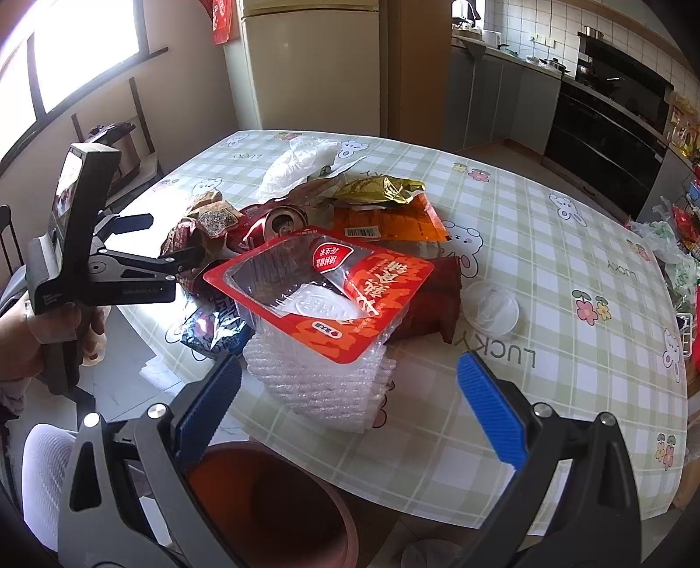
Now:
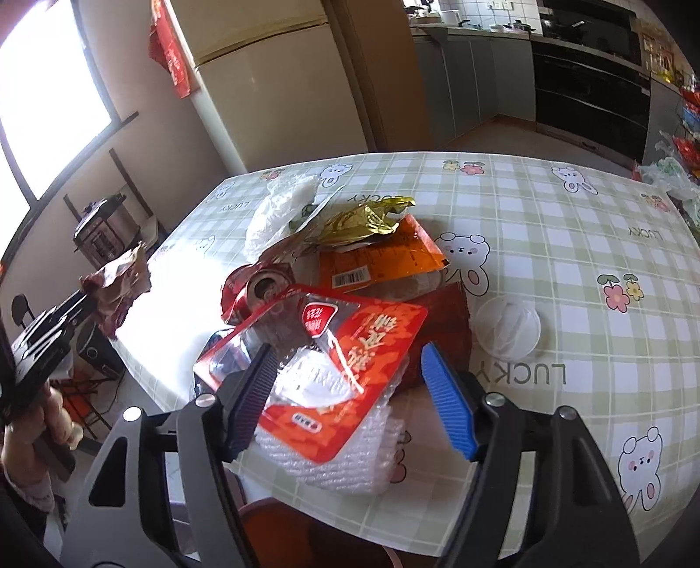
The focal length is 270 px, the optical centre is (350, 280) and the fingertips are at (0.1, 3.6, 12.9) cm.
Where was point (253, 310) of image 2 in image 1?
[266, 240]
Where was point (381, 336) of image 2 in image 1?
[394, 276]
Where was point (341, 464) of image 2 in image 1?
[337, 391]
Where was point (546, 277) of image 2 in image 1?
[528, 278]
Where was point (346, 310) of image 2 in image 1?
[361, 252]
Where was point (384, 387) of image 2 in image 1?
[398, 312]
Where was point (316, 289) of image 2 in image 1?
[332, 233]
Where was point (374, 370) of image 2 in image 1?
[389, 298]
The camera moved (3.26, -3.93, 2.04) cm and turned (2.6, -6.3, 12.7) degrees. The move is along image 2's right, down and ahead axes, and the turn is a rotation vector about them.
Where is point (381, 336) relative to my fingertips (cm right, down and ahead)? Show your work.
Same point in image 1: (394, 276)
Lens distortion: small
With the camera's turn undone = (394, 276) rotated by (-2.6, 6.3, -12.7) degrees = (424, 275)
Disparity in y = 275 - 336 = -61 px
Pixels from centre = 275 - 280 = -5 px
Depth = (focal length × move down - pixels from centre × move ahead) / disparity = (270 × (-3.93) - (-5) × 2.04) / (-61) = (-1061.1 - (-10.2)) / (-61) = -1050.9 / (-61) = 17.2 cm
Right of the camera = (x - centre x) × depth / focal length = (381 - 350) × 17.2 / 270 = 2.0 cm
Down from the camera = (y - centre y) × depth / focal length = (336 - 280) × 17.2 / 270 = 3.6 cm
From the fingertips = (right, down, depth) - fingertips = (2.0, 3.6, 17.2) - (0.1, 3.6, 12.9) = (1.9, 0.0, 4.3) cm
If I closed now, would that point be between the fingertips? no
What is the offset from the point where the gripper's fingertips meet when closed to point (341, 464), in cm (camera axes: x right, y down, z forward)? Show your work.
Same point in image 1: (337, 391)
Lens distortion: too large to triangulate
Depth by eye ≈ 14.6 cm
Right of the camera ≈ -0.6 cm
Down from the camera ≈ 12.0 cm
From the fingertips = (right, down, depth) - fingertips = (-0.6, 12.0, 14.6) - (0.1, 3.6, 12.9) = (-0.7, 8.4, 1.7) cm
If I closed now, would that point be between the fingertips? no
